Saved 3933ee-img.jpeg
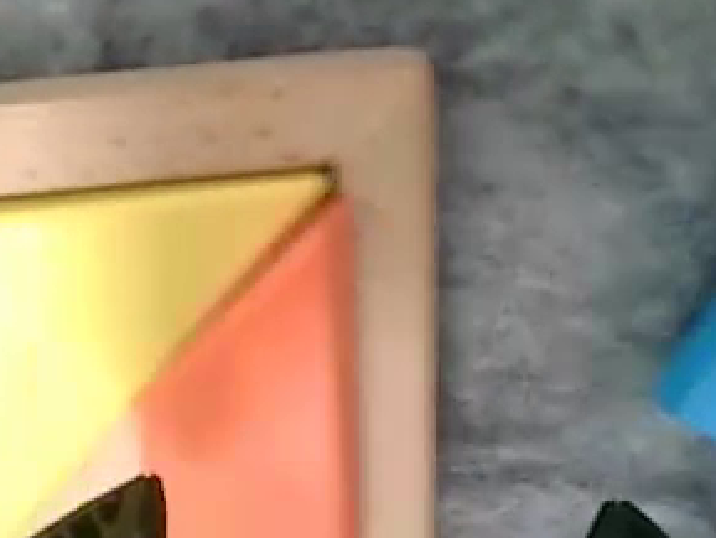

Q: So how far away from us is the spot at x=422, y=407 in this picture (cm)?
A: 13.6
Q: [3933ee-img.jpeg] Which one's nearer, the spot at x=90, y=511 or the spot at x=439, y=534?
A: spot at x=90, y=511
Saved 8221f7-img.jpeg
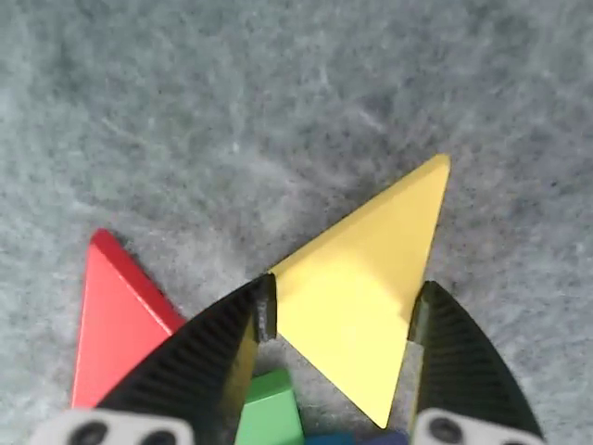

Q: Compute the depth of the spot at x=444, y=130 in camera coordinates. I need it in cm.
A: 10.8
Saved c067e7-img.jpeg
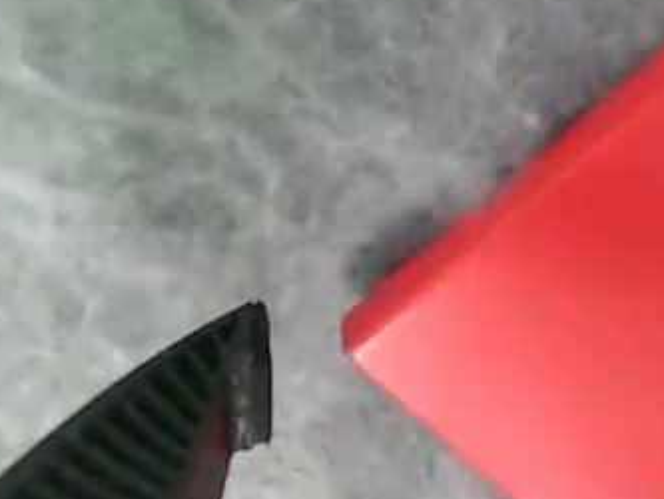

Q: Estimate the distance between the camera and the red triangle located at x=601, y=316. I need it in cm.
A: 11.5
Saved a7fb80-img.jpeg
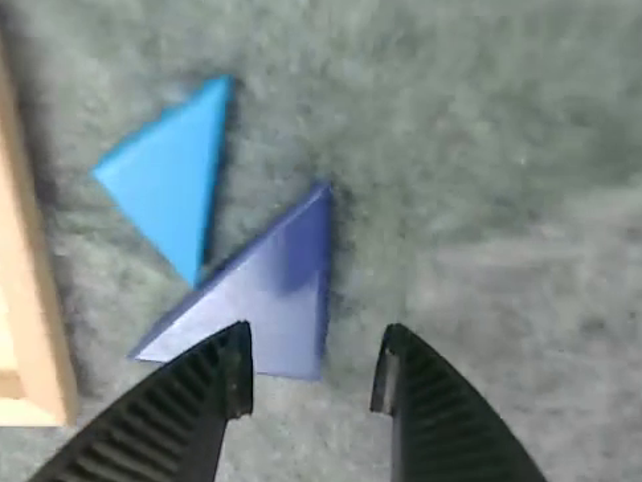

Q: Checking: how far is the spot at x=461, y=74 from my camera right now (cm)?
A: 11.7
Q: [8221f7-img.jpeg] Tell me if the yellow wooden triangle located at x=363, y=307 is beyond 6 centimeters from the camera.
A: yep
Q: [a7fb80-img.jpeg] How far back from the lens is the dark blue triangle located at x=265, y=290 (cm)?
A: 13.3
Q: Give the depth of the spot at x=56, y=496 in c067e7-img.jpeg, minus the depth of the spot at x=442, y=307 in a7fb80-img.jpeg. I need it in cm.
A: -5.3
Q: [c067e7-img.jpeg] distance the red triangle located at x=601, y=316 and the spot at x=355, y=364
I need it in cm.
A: 3.6
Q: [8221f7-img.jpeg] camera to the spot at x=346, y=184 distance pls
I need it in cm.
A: 11.5
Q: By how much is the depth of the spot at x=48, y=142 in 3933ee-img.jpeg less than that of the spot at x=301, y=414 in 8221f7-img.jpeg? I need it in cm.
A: 4.1
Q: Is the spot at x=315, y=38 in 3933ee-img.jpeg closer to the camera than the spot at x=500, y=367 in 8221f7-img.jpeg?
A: nope
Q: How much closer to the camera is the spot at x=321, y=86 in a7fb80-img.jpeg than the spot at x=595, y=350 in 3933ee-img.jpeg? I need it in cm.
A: 2.4
